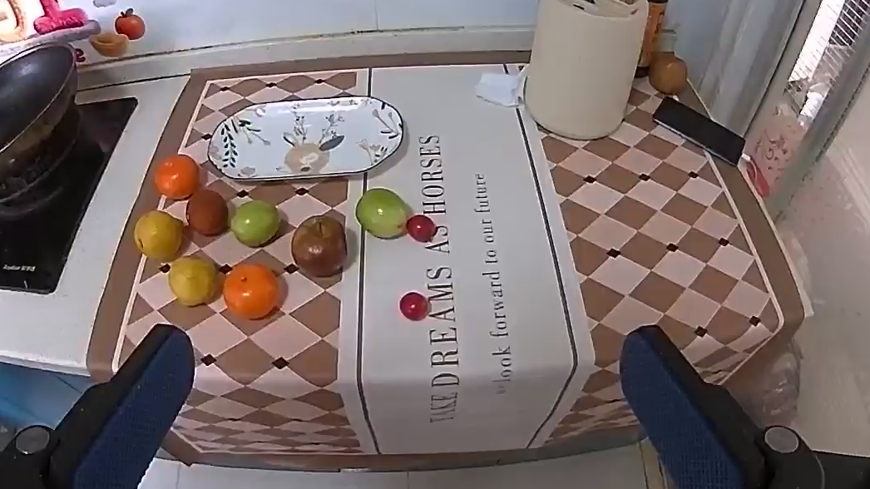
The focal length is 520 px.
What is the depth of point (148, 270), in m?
0.587
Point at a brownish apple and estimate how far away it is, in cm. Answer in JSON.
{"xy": [319, 241], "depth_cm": 55.3}
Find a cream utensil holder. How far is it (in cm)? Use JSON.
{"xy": [587, 46], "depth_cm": 60.8}
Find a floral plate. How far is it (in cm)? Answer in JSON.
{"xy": [324, 136], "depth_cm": 72.8}
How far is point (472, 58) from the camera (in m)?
0.858
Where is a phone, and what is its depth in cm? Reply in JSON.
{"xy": [684, 121], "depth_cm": 72.6}
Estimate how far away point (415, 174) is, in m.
0.683
